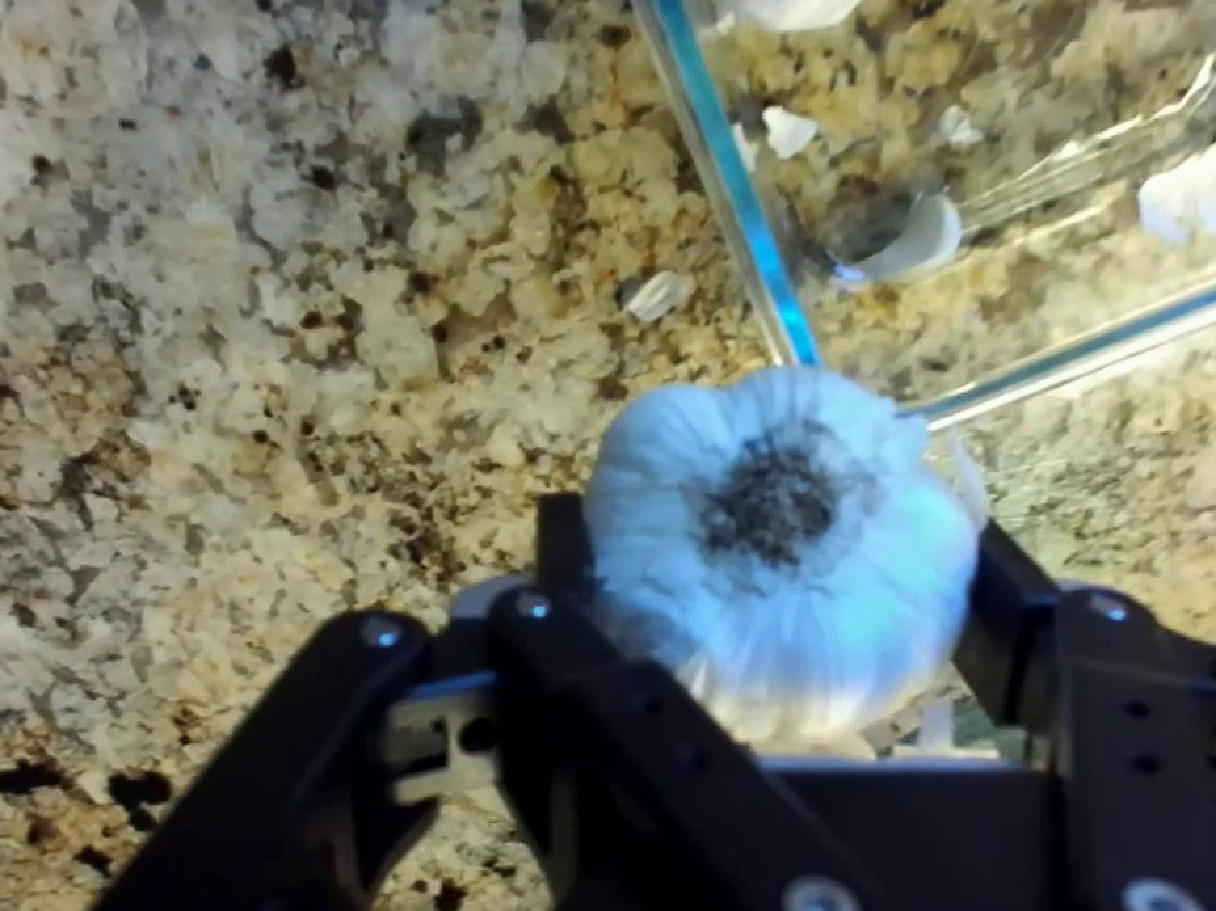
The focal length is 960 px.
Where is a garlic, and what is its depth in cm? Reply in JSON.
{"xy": [785, 532], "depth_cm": 13.4}
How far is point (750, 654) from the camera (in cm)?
12.9
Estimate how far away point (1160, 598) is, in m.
0.309
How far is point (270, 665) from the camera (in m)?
0.323
